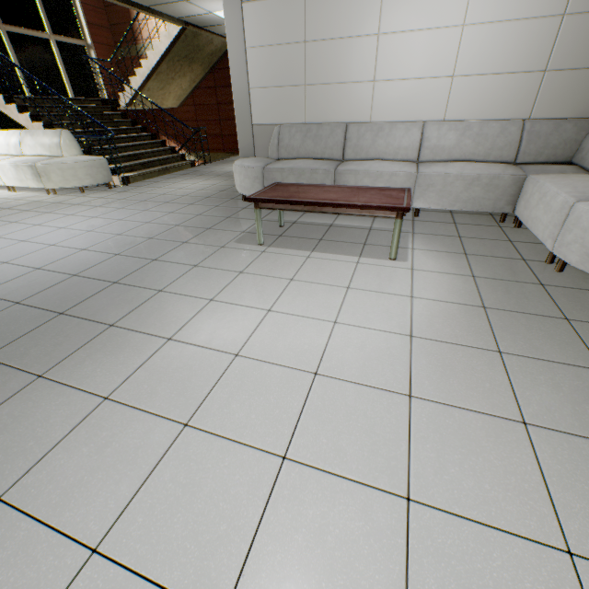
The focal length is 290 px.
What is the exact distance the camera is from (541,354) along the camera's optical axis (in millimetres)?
1737

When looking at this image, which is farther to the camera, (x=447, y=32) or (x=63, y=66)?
(x=63, y=66)

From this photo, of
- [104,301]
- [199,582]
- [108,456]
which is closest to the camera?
[199,582]

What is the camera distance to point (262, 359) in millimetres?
1766

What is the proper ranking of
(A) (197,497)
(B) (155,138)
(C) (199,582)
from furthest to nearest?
1. (B) (155,138)
2. (A) (197,497)
3. (C) (199,582)

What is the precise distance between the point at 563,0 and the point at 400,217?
3.25m

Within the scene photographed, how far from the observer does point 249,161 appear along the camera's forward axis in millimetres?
4629

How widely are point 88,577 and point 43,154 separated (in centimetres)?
786

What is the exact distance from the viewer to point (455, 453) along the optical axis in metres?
1.25

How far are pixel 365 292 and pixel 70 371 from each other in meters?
2.06

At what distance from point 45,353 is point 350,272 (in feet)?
7.58

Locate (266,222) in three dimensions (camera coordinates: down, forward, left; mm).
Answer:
(-983, 4008, 382)

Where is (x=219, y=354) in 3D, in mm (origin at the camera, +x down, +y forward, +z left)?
(370, 1810, 461)

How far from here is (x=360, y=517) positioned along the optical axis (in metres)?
1.06

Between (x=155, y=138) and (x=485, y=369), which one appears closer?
(x=485, y=369)

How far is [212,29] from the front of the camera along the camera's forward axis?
818 cm

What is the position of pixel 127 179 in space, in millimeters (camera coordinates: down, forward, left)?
(-2549, 6551, 3716)

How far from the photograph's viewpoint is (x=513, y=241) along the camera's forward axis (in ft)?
10.5

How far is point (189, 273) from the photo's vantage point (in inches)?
108

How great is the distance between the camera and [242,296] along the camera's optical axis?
2.38 m

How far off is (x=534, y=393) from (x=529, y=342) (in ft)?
1.47

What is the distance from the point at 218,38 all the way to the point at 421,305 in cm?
1064

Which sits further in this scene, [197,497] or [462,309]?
[462,309]
